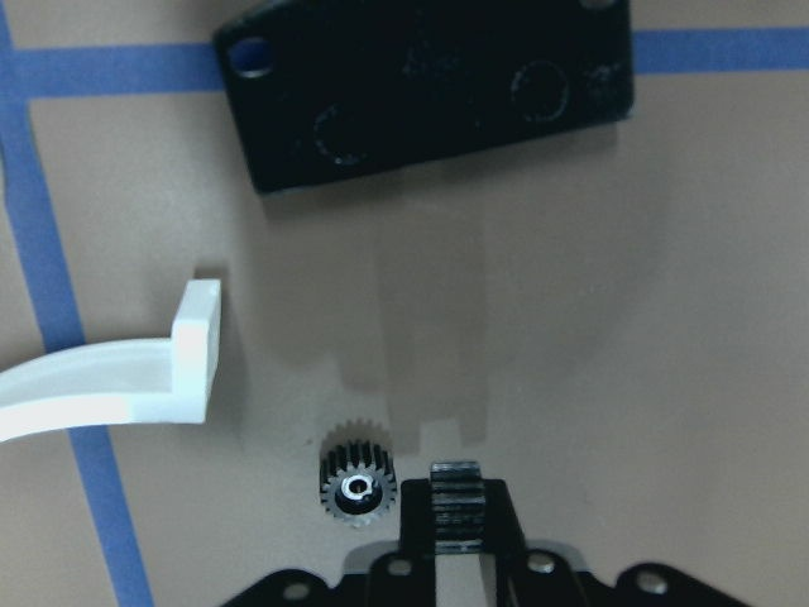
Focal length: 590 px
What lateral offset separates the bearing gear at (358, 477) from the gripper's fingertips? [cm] 2.6 cm to the left.
